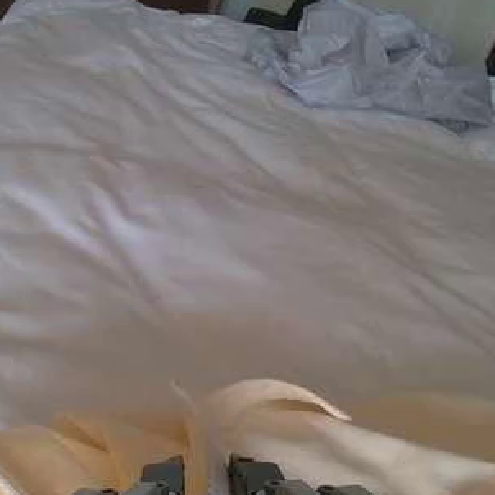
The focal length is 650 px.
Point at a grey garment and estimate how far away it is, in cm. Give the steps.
Position in the image: (374, 64)
Edge pixels: (258, 42), (484, 71)
Apparent span = √((484 - 258)² + (71 - 42)²) = 228 px
Real span ≈ 40.0 cm
Distance from the camera = focal length × real span / apparent span = 650 × 40.0 / 228 = 114.0 cm
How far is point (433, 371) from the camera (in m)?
0.506
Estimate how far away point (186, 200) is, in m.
0.610
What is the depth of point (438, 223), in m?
0.725
